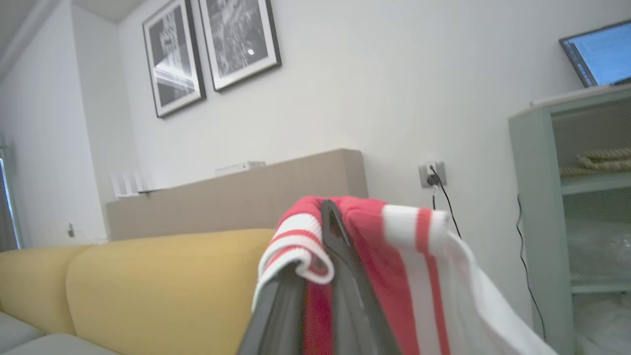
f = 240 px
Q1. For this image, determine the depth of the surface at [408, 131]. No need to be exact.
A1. 94 centimetres

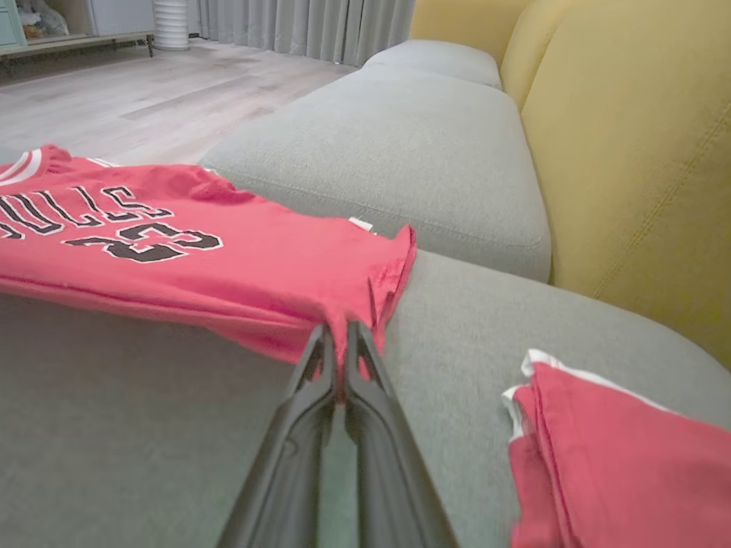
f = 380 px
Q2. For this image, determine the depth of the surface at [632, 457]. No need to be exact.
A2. 17 centimetres

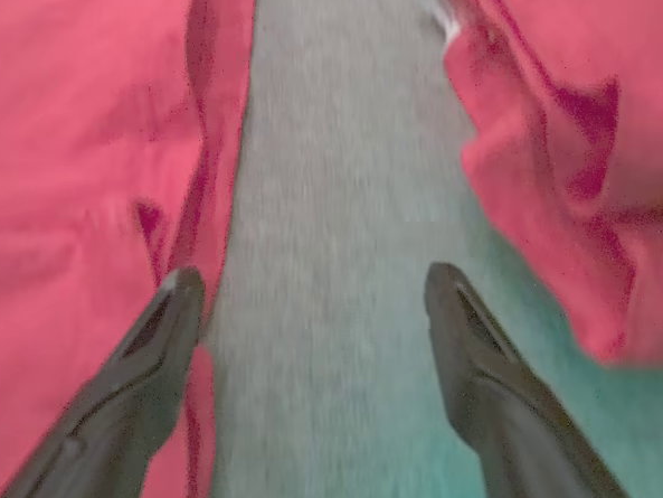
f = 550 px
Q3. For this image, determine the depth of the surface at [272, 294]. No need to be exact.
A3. 13 centimetres

